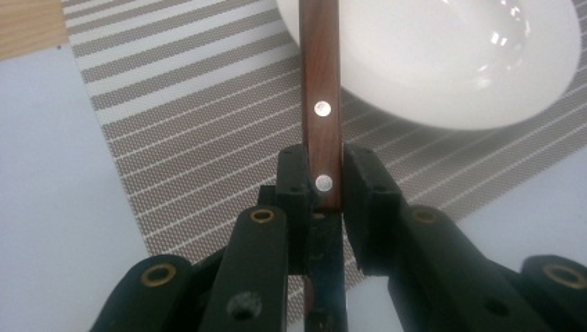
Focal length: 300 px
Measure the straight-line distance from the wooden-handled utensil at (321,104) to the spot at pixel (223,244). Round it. about 10 centimetres
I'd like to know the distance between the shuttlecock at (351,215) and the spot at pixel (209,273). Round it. There isn't a shuttlecock in this view.
